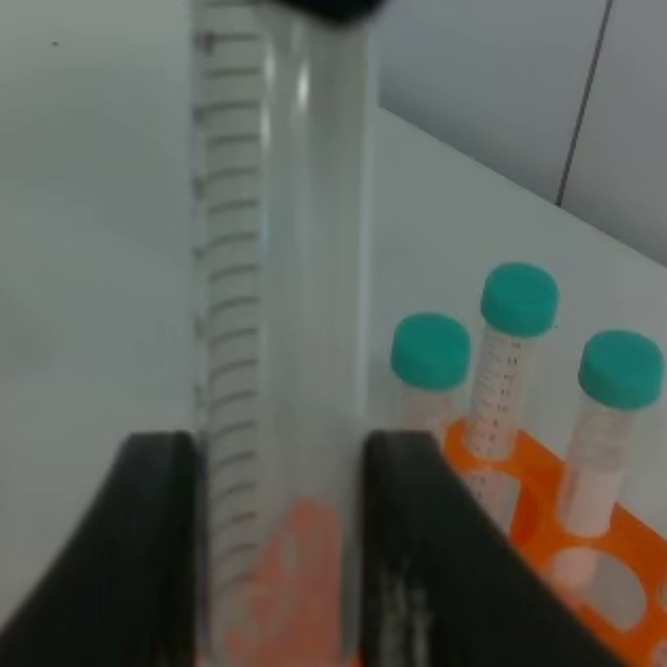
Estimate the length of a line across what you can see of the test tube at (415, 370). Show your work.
Actual size ≈ 2.0 cm
Edge pixels: (391, 362), (459, 385)
Size in the image = √((459 − 391)² + (385 − 362)²) = 72 px
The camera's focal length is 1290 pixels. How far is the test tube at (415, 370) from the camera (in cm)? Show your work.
Distance from the camera = focal length × actual size ÷ size in the image = 1290 × 2.0 ÷ 72 = 35.8 cm
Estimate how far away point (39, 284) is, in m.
0.517
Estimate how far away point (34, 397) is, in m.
0.467
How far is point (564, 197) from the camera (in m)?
0.594
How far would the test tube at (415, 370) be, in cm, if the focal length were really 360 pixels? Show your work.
Distance from the camera = focal length × actual size ÷ size in the image = 360 × 2.0 ÷ 72 = 10.0 cm
